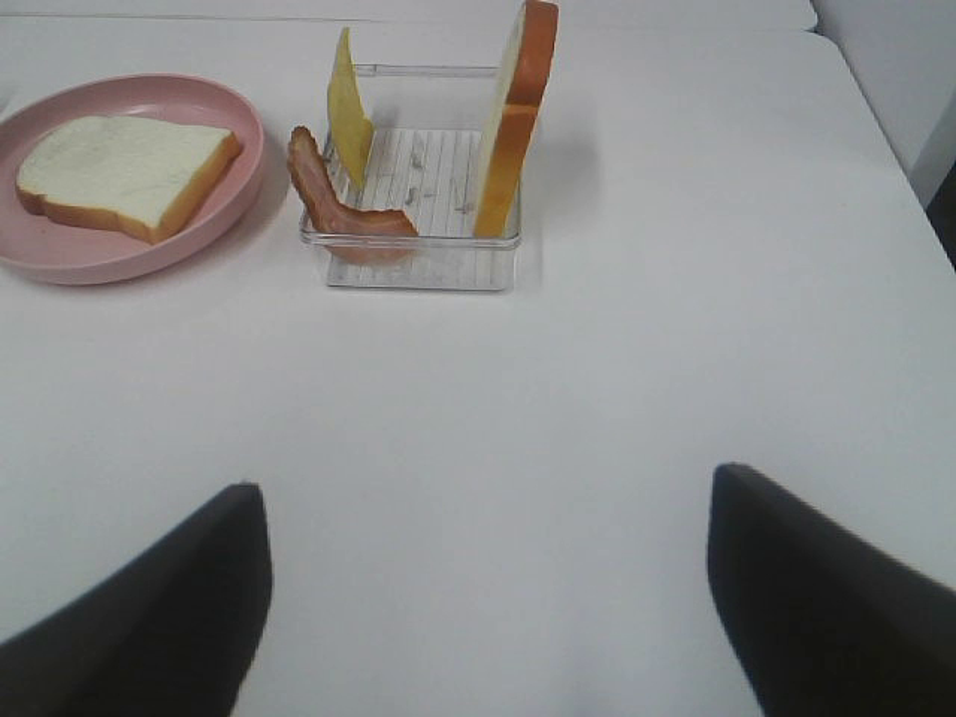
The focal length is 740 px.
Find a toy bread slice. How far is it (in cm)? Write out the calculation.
Location: (130, 175)
Edge pixels: (23, 163), (211, 189)
Size in the image = sqrt((211 - 23)^2 + (189 - 163)^2) = 190 px
Real size ≈ 13.0 cm
Distance = focal length * real size / size in the image = 740 * 13.0 / 190 = 50.6 cm
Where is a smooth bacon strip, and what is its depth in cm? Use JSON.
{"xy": [330, 215], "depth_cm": 45.0}
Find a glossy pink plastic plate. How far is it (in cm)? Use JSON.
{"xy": [51, 253], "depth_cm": 48.8}
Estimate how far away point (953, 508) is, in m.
0.372
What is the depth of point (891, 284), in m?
0.470
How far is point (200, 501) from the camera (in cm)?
37.8
